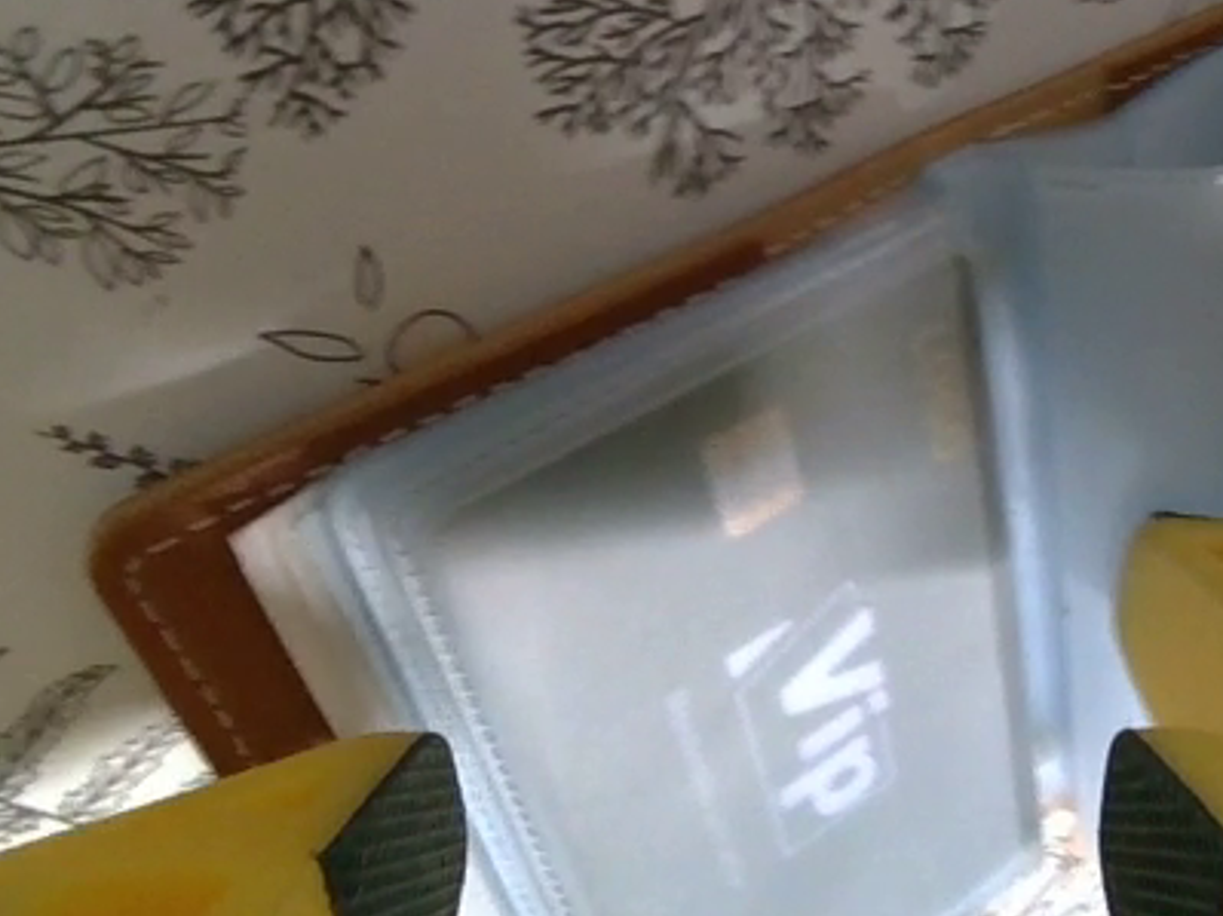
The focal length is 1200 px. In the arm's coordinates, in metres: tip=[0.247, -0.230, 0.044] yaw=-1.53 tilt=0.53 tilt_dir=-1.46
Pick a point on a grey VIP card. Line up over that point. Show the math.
Grey VIP card: pixel (749, 715)
Going straight down, the gripper lands at: (665, 643)
Offset right in the picture ~ 0.009 m
Offset up in the picture ~ -0.012 m
Picture right, in the arm's axes = (cos(yaw), sin(yaw)) = (cos(-1.53), sin(-1.53)) = (0.041, -0.999)
Picture up, in the arm's axes = (-sin(yaw), cos(yaw)) = (0.999, 0.041)
Move = offset right * picture right + offset up * picture up = 0.009 * (0.041, -0.999) + (-0.012) * (0.999, 0.041) = (-0.012, -0.009) m
New position = tip + move = (0.247, -0.230) + (-0.012, -0.009) = (0.235, -0.239) m
Length of the move = sqrt((-0.012)**2 + (-0.009)**2) = 0.015 m
Lined up before the move (within 0.02 m)? 0.015 < 0.02, so yes
